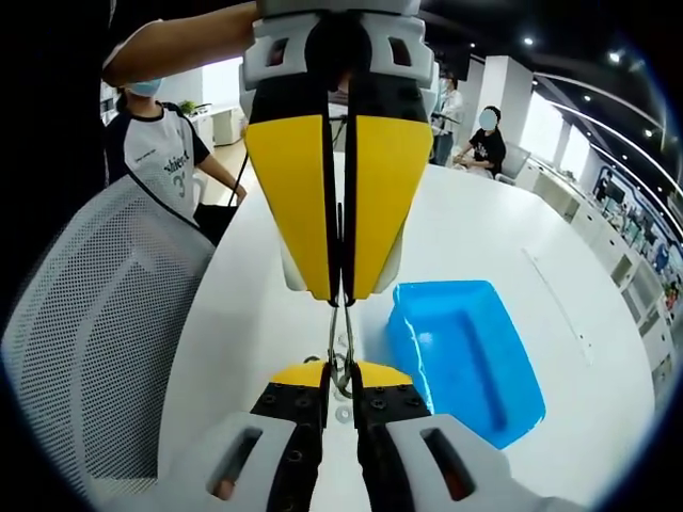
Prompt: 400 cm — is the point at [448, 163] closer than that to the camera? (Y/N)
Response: Y

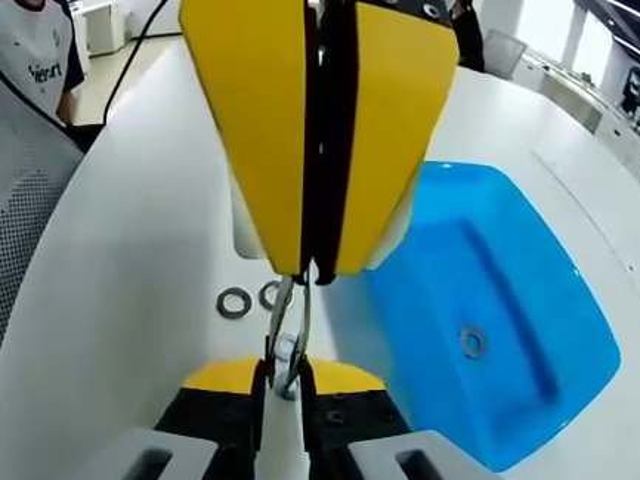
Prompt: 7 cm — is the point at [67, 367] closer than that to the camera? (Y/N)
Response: N

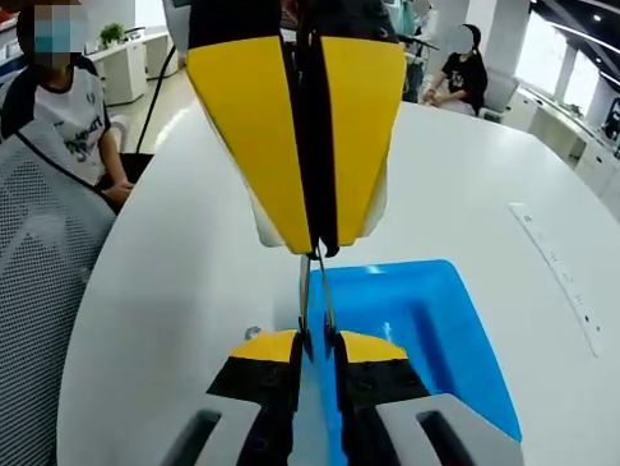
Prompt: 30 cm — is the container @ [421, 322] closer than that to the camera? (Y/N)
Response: Y

